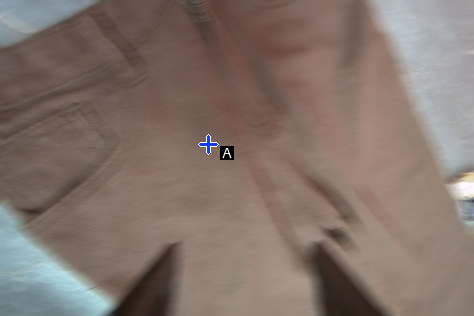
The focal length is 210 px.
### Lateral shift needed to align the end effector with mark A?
left 1.2 inches

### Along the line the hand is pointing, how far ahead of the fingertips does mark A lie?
3.9 inches

